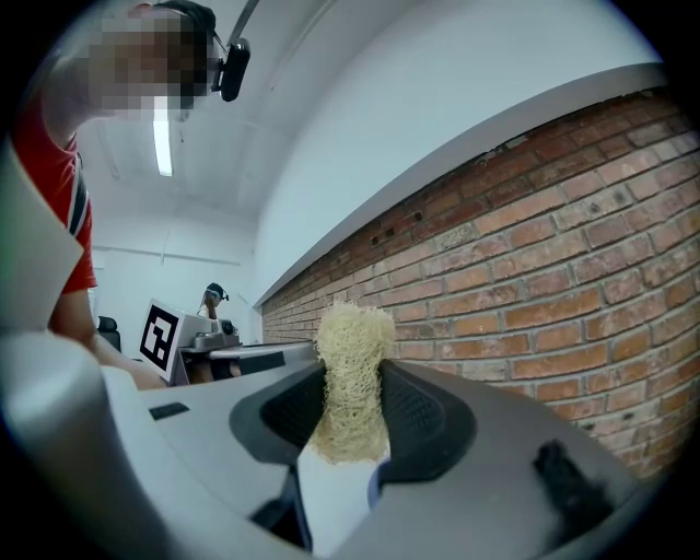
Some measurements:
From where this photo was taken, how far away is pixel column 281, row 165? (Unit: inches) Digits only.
69.9

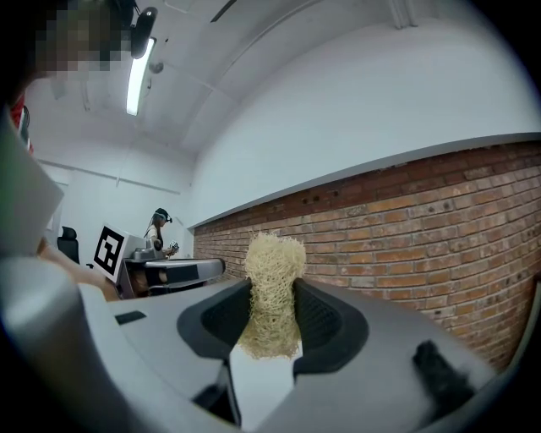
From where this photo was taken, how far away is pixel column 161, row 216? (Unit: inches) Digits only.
55.1

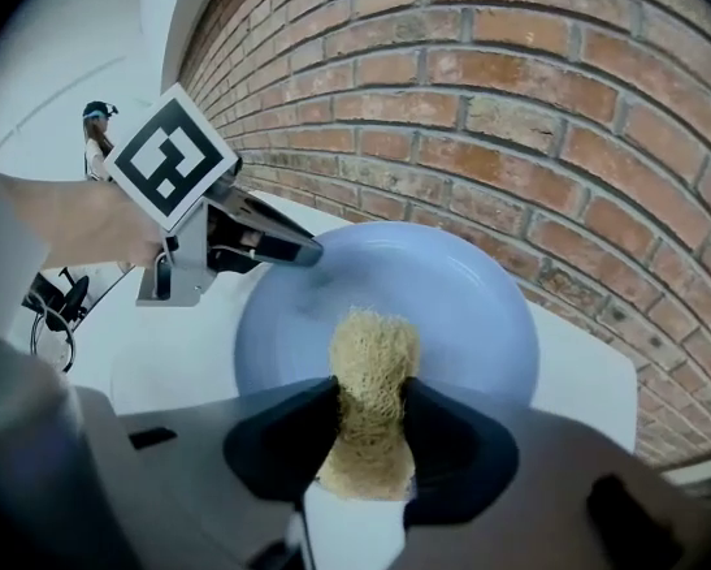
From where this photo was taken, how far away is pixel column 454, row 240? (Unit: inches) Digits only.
7.8

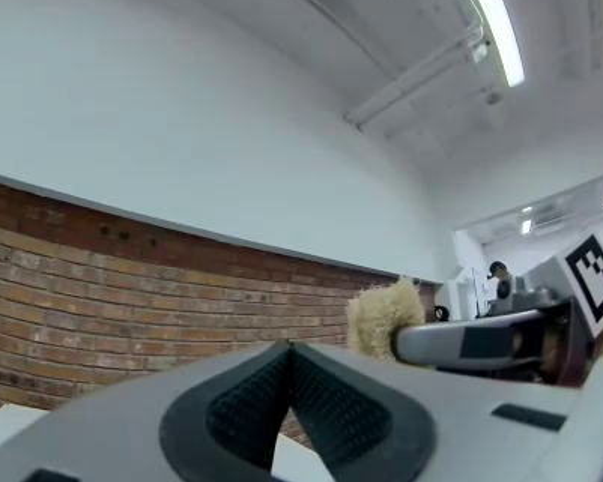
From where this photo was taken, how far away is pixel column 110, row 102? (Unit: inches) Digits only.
26.0

